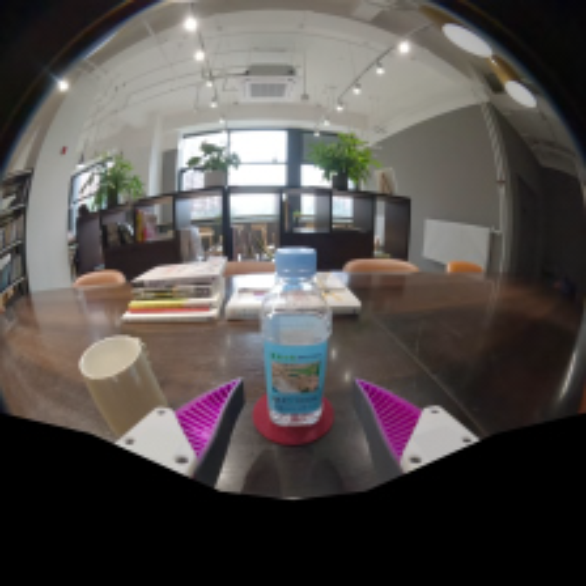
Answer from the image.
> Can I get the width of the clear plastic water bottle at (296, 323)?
2 in
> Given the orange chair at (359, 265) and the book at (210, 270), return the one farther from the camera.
the orange chair
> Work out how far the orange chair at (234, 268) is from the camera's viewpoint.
34 in
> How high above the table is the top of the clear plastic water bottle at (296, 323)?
7 in
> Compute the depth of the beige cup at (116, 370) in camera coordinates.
6 in
